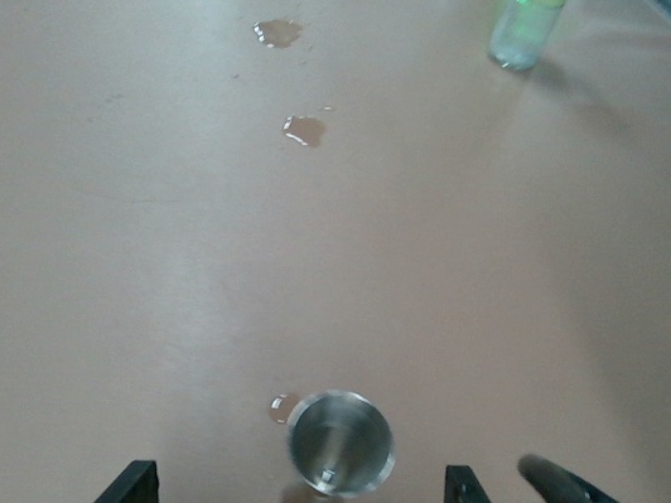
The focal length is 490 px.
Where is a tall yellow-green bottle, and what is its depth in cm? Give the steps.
Pixel: (525, 24)
Edges: (501, 17), (547, 37)
Size in the image = sqrt((547 - 501)^2 + (37 - 17)^2) = 50 px
Actual size ≈ 6.8 cm
Depth = focal length * actual size / size in the image = 490 * 6.8 / 50 = 66.6 cm
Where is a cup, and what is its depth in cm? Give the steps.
Pixel: (341, 436)
Edges: (341, 391), (341, 496)
Size in the image = 496 - 391 = 105 px
Actual size ≈ 4.6 cm
Depth = focal length * actual size / size in the image = 490 * 4.6 / 105 = 21.5 cm
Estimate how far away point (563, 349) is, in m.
0.410
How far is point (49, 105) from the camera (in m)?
0.499
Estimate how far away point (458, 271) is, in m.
0.446
